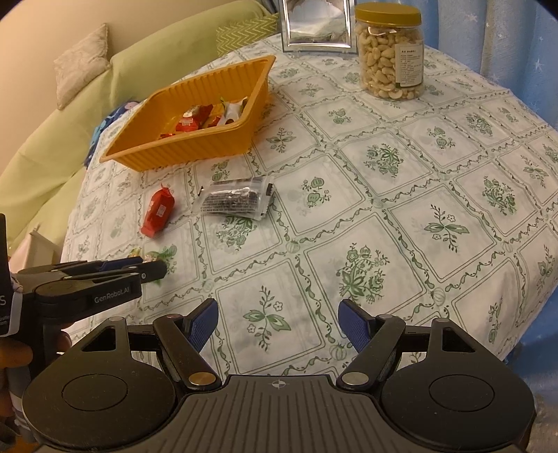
(1) Please compare the green sofa seen at (70, 115) and the tray seen at (188, 149) and say which is nearer to the camera.
Solution: Pretty sure it's the tray.
(2) How much distance separates the camera from the spot at (367, 188)? (in millimeters)
Solution: I'd estimate 242 millimetres.
(3) Distance between the tray seen at (188, 149) and the spot at (242, 117) please
(in millimeters)
Solution: It comes to 100 millimetres.
(4) Looking at this photo, what's the depth of the spot at (242, 117)? (in millimeters)
Solution: Roughly 263 millimetres from the viewpoint.
(5) Where along the depth axis is the spot at (139, 67), counting from the camera? (in millimeters)
Solution: 1036 millimetres from the camera.
(6) What's the camera depth reading for the spot at (376, 82)? (in millimeters)
Solution: About 303 millimetres.
(7) I want the one farther from the camera, the spot at (114, 335) or the spot at (73, 231).
Solution: Looks like the spot at (73, 231).
(8) How far are the green sofa seen at (70, 115) and the spot at (205, 73) from each other? (in millimeters)
Solution: Close to 1389 millimetres.
